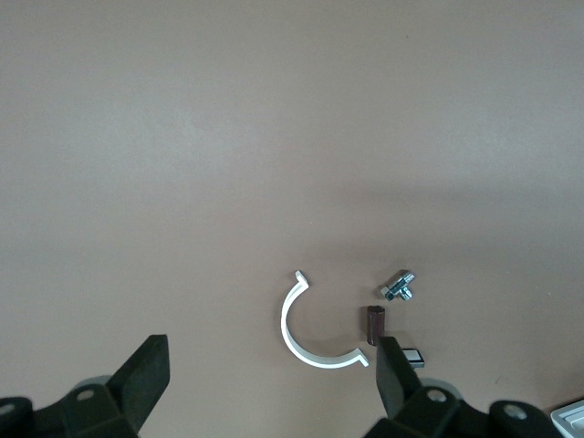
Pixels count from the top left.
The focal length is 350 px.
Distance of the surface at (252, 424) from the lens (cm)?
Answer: 63.7cm.
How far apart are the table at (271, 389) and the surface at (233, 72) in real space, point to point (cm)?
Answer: 53.7cm.
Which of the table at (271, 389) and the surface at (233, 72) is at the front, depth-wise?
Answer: The surface at (233, 72).
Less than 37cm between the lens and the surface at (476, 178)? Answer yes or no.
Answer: No.
